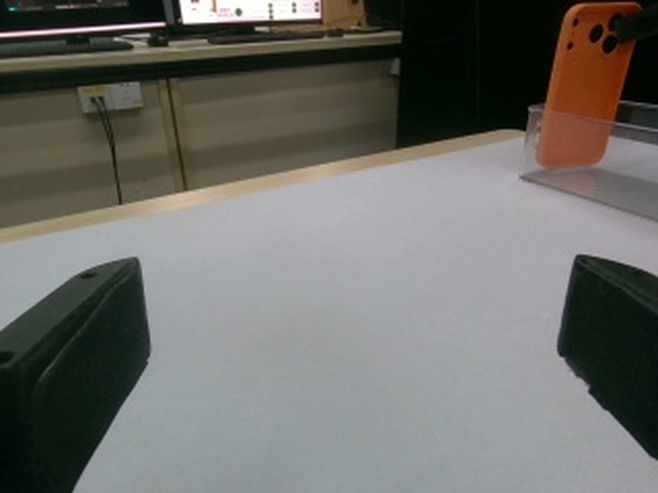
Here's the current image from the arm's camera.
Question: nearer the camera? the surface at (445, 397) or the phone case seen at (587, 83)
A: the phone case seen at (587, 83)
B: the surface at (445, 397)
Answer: B

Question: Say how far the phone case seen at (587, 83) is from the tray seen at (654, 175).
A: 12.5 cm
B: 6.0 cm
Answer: A

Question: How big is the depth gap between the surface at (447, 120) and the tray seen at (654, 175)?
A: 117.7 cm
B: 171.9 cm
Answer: A

